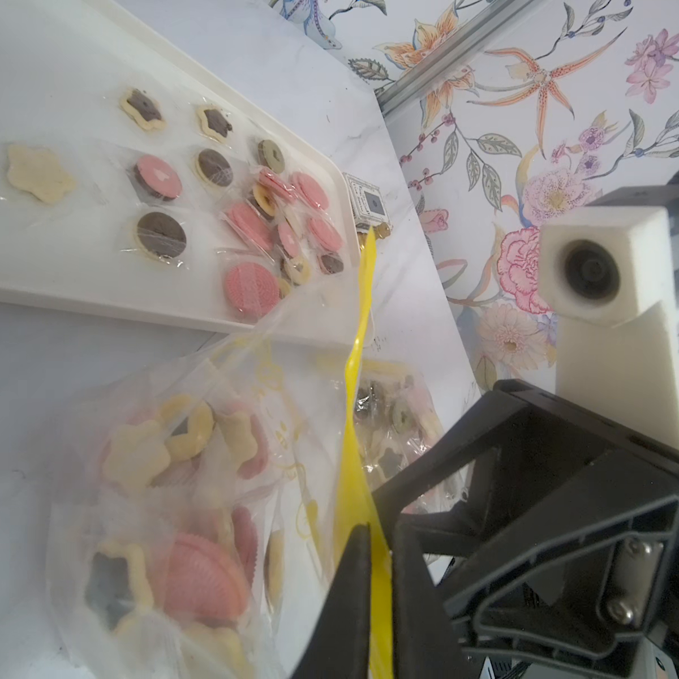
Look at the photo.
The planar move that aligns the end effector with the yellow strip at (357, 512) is 0.007 metres to the left and 0.006 metres up.
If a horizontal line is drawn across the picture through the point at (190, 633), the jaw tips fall above it.
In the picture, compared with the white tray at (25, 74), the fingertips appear lower.
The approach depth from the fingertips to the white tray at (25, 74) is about 0.204 metres.
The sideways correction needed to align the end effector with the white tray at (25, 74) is 0.213 metres to the left.
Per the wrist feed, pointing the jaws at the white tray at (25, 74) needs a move up.
